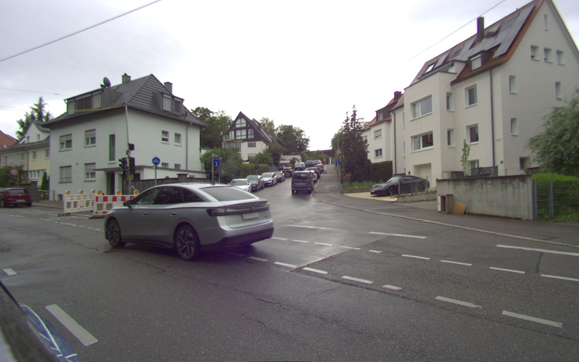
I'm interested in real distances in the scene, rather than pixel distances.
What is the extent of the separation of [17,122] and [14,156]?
35950 mm

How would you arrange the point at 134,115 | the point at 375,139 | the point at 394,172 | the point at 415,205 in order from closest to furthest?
the point at 415,205, the point at 134,115, the point at 394,172, the point at 375,139

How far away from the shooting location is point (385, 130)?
43.8 m

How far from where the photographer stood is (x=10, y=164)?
46943 millimetres

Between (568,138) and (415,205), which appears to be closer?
(568,138)

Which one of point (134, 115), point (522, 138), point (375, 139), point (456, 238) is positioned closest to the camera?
point (456, 238)

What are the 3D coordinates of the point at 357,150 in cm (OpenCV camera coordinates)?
(767, -300, 3171)

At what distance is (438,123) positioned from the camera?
82.0 feet

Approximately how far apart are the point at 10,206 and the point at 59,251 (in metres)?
21.4

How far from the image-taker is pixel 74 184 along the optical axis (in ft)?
91.5

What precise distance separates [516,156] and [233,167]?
72.6ft

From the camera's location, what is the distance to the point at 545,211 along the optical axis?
39.5ft

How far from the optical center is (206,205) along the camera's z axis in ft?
18.5

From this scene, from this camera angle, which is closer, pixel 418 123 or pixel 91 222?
pixel 91 222

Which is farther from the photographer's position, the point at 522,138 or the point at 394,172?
the point at 394,172

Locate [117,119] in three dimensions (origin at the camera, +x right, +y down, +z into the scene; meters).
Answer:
(-13.87, -4.85, 24.95)

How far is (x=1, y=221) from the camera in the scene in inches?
539

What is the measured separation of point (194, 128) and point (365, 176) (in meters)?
18.1

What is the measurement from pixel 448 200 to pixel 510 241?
6.60 meters

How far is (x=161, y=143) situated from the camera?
27091 millimetres

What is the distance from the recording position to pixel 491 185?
37.8 ft

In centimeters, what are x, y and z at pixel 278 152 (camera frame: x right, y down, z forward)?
(-123, -476, 5422)

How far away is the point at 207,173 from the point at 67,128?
566 inches
